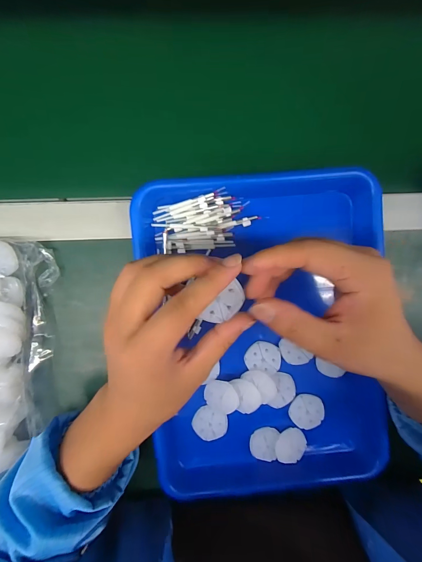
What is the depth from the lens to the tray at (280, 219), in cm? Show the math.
Opposite edges: (255, 176), (255, 493)
Real size parallel to the image plane ≈ 34.0 cm
Size in pixels = 493 - 176 = 317 px
Focal length ≈ 280 px
Depth = focal length * real size / size in pixels = 280 * 34.0 / 317 = 30.0 cm
